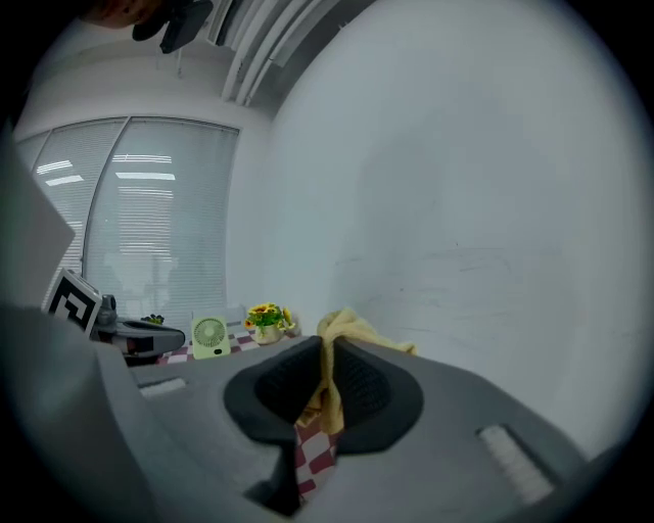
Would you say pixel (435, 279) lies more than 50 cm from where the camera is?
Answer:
Nope
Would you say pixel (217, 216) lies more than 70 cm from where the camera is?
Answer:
Yep
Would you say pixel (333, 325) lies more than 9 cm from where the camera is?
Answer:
Yep
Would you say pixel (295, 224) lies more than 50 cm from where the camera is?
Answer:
Yep
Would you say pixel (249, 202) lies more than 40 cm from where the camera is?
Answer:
Yep
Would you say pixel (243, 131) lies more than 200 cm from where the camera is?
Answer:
Nope
